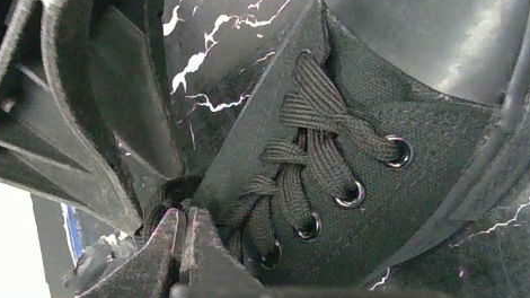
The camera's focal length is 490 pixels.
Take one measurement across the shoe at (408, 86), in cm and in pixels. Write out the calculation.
Actual size ~ 8.0 cm
Endpoints: (306, 8), (520, 173)
Size in the image = sqrt((520 - 306)**2 + (173 - 8)**2) = 270 px
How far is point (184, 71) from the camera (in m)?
0.265
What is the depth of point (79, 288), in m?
0.322
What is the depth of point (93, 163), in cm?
19.3
